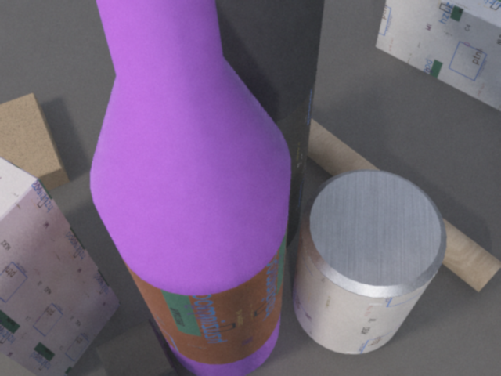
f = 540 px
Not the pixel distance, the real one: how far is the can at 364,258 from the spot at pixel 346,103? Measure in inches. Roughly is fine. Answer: 9 inches
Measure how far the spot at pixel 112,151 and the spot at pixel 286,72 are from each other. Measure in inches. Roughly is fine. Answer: 4 inches
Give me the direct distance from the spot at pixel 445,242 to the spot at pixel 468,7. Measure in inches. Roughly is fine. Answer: 9 inches
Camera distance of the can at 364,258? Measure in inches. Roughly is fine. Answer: 10 inches
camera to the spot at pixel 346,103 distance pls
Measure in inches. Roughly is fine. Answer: 18 inches
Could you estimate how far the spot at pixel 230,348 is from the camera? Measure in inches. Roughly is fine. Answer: 11 inches
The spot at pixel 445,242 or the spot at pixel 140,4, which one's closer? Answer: the spot at pixel 140,4
